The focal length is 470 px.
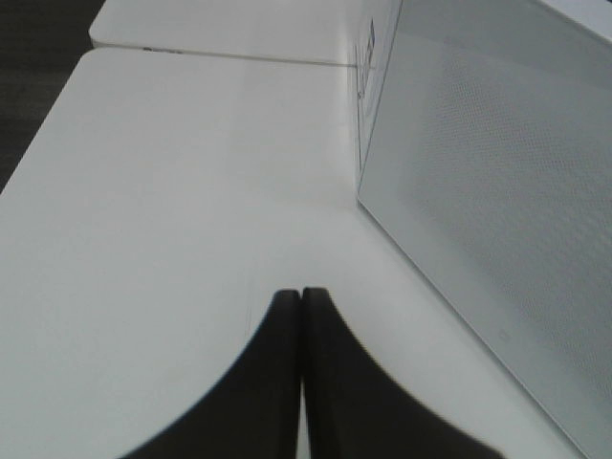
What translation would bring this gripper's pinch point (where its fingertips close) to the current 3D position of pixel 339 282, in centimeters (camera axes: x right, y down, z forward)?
(3.2, 3.5, 30.2)

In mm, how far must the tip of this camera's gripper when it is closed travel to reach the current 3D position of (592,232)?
216

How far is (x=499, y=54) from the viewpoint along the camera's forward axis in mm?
275

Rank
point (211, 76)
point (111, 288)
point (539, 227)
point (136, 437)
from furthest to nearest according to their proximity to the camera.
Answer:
point (211, 76) → point (111, 288) → point (136, 437) → point (539, 227)

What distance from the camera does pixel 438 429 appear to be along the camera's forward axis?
0.06m

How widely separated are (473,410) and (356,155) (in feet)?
0.93

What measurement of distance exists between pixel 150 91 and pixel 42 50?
2.01 m

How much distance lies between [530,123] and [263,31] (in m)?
0.51

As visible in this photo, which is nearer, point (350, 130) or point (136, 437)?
point (136, 437)

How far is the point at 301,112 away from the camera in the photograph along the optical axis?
579 millimetres

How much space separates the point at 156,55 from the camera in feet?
2.12

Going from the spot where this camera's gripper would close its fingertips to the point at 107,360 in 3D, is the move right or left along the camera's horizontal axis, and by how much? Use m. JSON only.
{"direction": "left", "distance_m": 0.152}

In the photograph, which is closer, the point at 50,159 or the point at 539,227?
the point at 539,227

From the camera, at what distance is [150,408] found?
346 millimetres

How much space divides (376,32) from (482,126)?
168 millimetres

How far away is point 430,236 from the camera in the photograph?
1.305 feet

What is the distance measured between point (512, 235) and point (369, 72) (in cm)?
22.9

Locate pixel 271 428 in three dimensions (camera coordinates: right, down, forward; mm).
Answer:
(-4, 30, 64)

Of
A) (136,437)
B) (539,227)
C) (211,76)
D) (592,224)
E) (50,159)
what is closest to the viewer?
(592,224)

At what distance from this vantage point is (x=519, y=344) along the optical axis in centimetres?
35.8

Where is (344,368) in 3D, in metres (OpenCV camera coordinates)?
(0.007, 0.028, 0.082)

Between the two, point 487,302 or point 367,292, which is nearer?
point 487,302

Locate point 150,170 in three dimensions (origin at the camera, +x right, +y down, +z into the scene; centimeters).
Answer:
(-16.4, -4.0, 50.5)

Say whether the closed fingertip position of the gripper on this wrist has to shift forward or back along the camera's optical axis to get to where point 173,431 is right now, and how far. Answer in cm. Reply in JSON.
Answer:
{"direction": "back", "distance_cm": 5.6}

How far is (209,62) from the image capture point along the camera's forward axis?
63.9 cm

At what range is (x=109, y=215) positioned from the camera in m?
0.46

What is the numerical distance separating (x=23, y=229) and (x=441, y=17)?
40.6cm
